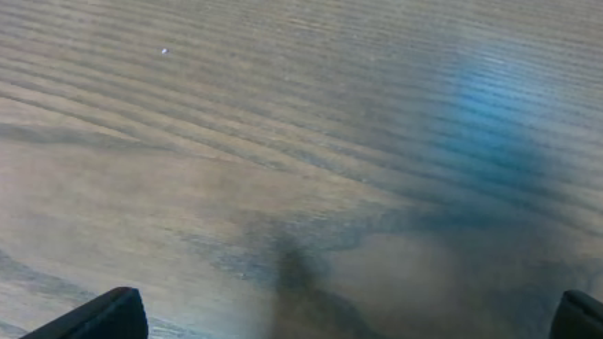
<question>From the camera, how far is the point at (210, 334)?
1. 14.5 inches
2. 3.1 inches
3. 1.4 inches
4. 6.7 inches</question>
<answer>4</answer>
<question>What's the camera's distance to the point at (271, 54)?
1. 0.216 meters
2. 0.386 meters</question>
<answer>1</answer>
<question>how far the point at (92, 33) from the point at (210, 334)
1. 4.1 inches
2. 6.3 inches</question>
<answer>2</answer>
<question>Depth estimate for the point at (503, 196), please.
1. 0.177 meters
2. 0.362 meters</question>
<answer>1</answer>
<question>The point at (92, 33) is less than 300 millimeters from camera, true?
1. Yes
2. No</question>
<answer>1</answer>
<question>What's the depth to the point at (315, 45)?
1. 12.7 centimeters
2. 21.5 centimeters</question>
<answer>2</answer>
